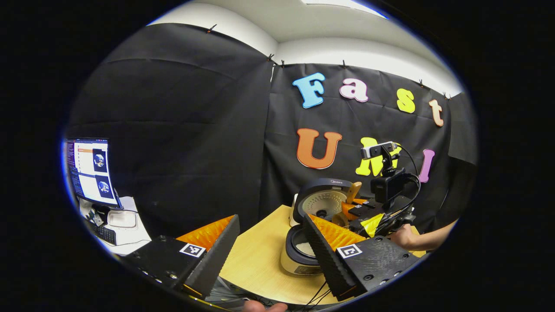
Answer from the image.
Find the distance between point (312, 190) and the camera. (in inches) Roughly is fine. approximately 15 inches
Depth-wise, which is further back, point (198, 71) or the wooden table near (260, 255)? point (198, 71)
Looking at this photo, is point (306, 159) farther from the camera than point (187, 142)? yes
